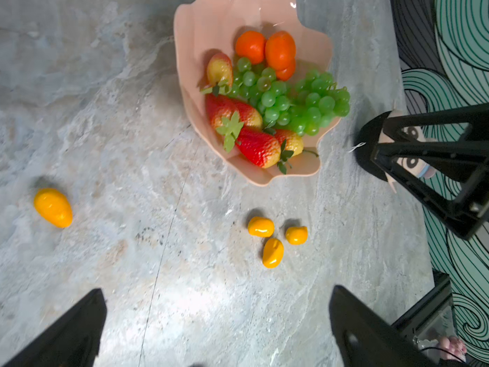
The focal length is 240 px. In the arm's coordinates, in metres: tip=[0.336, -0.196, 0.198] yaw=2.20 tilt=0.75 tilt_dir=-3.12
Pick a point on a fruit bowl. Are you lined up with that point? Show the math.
Fruit bowl: pixel (234, 6)
Going straight down, the gripper lands at: (138, 231)
Offset right in the picture ≈ 0.100 m
Offset up in the picture ≈ 0.261 m
Picture right, in the arm's axes = (cos(yaw), sin(yaw)) = (cos(2.20), sin(2.20)) = (-0.589, 0.808)
Picture up, in the arm's axes = (-sin(yaw), cos(yaw)) = (-0.808, -0.589)
Move = offset right × picture right + offset up × picture up = 0.100 × (-0.589, 0.808) + 0.261 × (-0.808, -0.589) = (-0.270, -0.073) m
Target = tip + move = (0.336, -0.196) + (-0.270, -0.073) = (0.066, -0.269) m
Distance to move = √((-0.270)² + (-0.073)²) = 0.280 m
Lined up (within 0.02 m)? 0.280 ≥ 0.02, so no
